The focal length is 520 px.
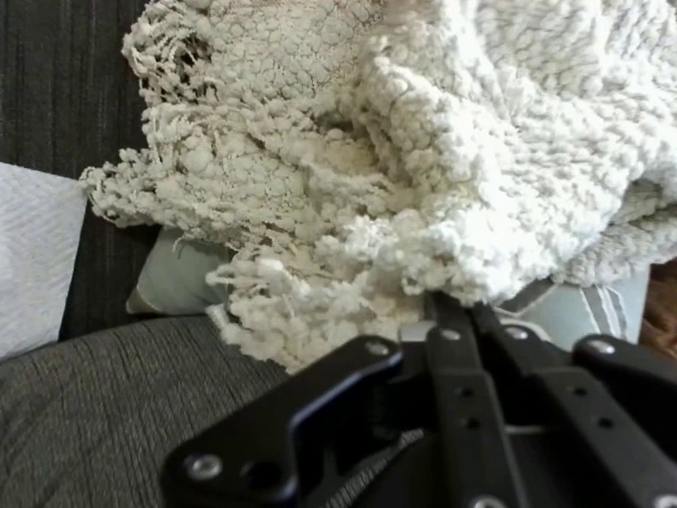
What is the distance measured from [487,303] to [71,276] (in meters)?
0.371

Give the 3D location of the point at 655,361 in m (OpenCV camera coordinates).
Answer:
(0.071, 0.024, 0.112)

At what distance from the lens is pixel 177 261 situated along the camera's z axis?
1.366 ft

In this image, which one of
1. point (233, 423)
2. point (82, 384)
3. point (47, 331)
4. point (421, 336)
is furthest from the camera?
point (47, 331)

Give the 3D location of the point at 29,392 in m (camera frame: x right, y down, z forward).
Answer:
(-0.205, 0.092, 0.353)

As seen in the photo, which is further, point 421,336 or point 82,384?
point 82,384

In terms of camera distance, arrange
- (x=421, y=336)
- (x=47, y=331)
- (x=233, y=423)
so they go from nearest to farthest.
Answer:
(x=233, y=423) → (x=421, y=336) → (x=47, y=331)

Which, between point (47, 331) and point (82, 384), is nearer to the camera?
point (82, 384)

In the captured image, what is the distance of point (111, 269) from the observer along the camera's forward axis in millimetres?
435

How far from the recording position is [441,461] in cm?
8.2

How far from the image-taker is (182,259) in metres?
0.414

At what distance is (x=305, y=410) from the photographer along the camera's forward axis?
0.325ft

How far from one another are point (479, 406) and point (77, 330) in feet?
1.354

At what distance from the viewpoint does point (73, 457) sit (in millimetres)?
299

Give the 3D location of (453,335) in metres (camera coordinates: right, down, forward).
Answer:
(0.028, 0.020, 0.127)

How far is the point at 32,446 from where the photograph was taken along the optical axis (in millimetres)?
315

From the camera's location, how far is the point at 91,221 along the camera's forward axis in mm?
423

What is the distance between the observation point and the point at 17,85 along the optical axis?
1.277 feet

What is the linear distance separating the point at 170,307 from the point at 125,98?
17.1cm

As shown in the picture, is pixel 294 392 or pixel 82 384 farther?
pixel 82 384

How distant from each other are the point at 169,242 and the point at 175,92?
123 millimetres

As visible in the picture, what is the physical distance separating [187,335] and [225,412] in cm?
9.2

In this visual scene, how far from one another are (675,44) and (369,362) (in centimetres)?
41.4
